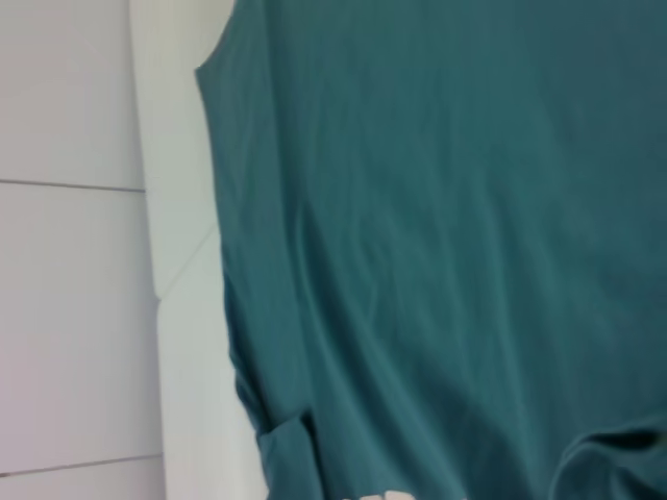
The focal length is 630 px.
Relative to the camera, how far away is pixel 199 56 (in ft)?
2.364

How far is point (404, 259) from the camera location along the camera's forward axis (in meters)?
0.358

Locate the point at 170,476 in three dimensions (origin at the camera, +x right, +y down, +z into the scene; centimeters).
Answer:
(-21.6, 28.6, 81.2)

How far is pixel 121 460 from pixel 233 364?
0.411m

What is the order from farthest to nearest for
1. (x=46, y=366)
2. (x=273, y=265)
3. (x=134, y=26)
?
(x=134, y=26)
(x=46, y=366)
(x=273, y=265)

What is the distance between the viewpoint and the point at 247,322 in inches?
22.36

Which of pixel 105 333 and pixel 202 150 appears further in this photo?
pixel 105 333

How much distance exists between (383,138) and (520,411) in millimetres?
180

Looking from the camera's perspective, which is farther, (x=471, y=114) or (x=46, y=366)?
(x=46, y=366)

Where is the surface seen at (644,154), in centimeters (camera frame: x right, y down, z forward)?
(11.0, -3.5, 23.0)

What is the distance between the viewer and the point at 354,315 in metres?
0.403

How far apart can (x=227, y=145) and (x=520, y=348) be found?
412 mm

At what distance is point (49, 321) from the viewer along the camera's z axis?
34.41 inches

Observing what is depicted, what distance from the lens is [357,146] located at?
40.5 centimetres

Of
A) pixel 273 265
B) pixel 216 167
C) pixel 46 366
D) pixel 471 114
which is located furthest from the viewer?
pixel 46 366

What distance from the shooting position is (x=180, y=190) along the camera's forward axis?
0.787 meters

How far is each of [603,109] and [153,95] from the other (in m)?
0.781

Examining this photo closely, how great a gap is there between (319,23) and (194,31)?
1.104 ft

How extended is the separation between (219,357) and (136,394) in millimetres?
314

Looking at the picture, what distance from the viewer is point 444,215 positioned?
1.075 ft

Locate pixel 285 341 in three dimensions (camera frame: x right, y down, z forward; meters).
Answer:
(-0.043, 0.070, 0.497)

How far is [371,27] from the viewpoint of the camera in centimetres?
39.3

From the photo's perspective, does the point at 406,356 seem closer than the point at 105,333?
Yes
